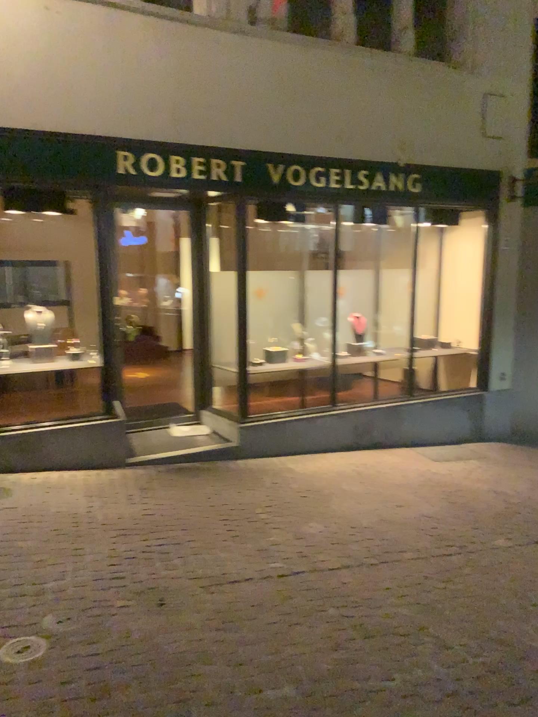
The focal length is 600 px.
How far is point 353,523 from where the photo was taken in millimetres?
4480

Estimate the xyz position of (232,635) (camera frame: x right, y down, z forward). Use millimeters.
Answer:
(-171, 1385, 2891)

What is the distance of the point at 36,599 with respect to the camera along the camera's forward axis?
309cm

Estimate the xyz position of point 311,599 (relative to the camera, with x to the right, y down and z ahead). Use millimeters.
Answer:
(240, 1383, 3309)

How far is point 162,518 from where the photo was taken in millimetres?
4305

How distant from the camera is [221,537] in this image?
13.3ft

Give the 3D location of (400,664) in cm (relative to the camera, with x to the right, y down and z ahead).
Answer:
(61, 145, 275)

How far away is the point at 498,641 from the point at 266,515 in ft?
6.36

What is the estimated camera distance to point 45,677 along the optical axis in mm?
2467

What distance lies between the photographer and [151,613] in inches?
120

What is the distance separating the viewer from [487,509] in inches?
194

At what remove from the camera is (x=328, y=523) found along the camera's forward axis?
4.45 metres

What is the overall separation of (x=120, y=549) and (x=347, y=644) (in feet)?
5.21

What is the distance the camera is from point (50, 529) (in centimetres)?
393

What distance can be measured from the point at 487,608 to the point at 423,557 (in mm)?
646
